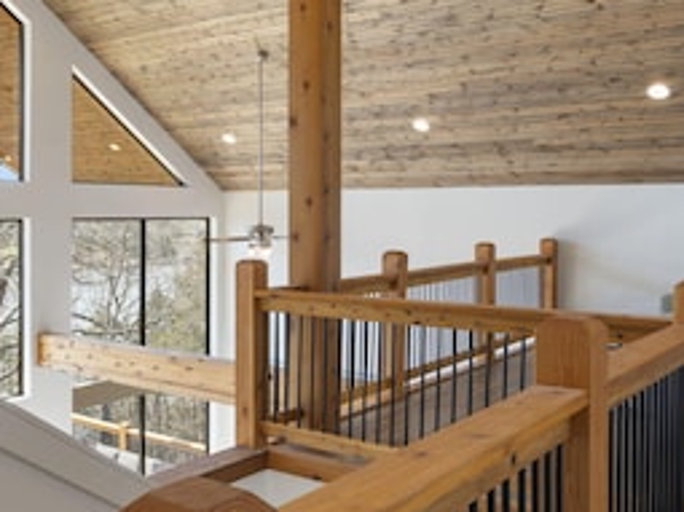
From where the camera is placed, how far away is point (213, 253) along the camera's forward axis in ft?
34.0

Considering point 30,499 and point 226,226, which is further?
point 226,226

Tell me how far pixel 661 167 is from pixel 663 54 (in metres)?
1.44

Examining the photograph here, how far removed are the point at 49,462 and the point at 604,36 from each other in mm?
5516

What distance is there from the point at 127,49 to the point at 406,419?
5546 mm

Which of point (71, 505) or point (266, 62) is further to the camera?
point (266, 62)

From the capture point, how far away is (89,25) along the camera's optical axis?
8357 millimetres

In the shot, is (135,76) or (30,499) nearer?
(30,499)

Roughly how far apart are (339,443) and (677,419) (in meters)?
1.79

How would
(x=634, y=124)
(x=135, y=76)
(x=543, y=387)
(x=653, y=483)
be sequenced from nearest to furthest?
(x=543, y=387)
(x=653, y=483)
(x=634, y=124)
(x=135, y=76)

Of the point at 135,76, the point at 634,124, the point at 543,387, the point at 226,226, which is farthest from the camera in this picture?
the point at 226,226

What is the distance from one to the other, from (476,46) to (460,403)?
10.0 feet

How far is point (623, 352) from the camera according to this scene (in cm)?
244

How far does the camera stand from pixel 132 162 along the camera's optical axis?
31.1ft

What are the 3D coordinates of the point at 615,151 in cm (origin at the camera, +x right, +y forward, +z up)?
(236, 757, 94)

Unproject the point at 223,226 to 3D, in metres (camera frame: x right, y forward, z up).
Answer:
(-1.57, 10.57, 0.40)

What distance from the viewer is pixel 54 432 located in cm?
221

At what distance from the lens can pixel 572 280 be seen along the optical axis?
826 cm

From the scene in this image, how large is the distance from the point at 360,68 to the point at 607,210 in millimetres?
2659

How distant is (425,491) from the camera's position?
125 centimetres

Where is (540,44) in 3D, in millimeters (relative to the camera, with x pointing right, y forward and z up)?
(1533, 6676, 1693)

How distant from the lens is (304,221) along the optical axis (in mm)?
4616

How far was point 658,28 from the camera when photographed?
6209mm
